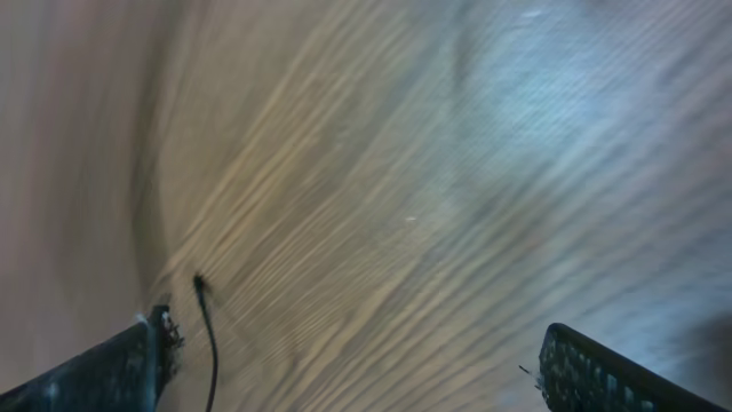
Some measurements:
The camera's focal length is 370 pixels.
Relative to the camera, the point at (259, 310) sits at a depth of 33.1 cm.
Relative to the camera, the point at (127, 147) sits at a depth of 41.4 cm.
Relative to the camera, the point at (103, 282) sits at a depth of 50.6 cm.
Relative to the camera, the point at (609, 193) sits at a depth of 17.4 cm.
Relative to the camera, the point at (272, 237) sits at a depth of 30.6 cm.
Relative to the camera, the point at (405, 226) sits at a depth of 23.7 cm.
